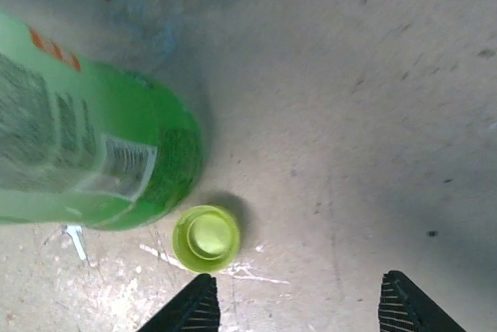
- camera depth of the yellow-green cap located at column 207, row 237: 178 mm
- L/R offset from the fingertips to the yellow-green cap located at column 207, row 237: Left: 42 mm
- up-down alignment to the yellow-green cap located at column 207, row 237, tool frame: Down: 41 mm
